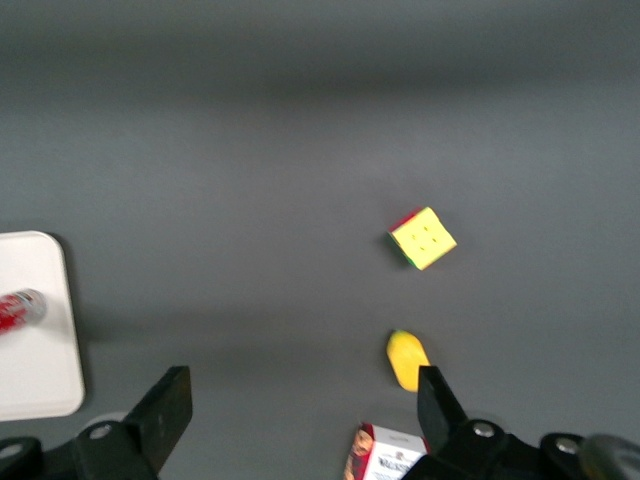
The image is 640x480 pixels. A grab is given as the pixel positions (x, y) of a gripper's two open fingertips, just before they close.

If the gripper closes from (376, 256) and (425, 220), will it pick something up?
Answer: No

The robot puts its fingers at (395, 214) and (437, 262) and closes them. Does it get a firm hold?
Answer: Yes

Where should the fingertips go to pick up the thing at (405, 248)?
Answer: [[393, 255], [442, 219]]

